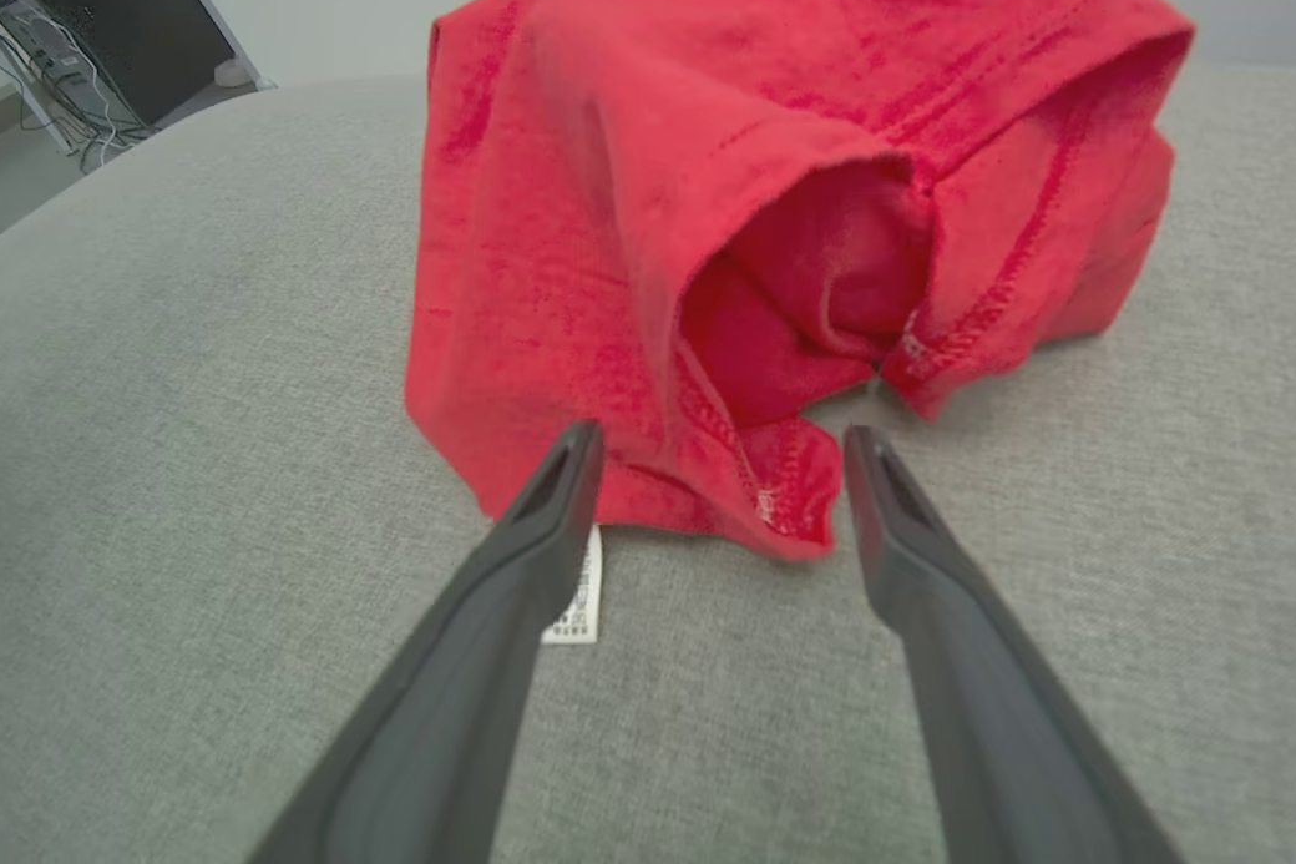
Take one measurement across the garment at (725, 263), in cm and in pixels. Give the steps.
Actual span ≈ 17.8 cm
Edges: (418, 263), (1143, 263)
Apparent span = 1143 - 418 = 725 px
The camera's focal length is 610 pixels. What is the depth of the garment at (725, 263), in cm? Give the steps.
Depth = focal length * actual span / apparent span = 610 * 17.8 / 725 = 15.0 cm
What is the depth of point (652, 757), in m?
0.12
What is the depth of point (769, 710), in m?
0.13
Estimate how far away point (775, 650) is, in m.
0.13
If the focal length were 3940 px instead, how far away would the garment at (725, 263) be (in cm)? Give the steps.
Depth = focal length * actual span / apparent span = 3940 * 17.8 / 725 = 96.7 cm
